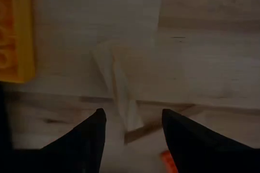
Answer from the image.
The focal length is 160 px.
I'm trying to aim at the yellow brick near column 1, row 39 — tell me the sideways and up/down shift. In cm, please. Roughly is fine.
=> left by 9cm, then up by 5cm
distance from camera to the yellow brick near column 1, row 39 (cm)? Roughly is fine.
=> around 11cm
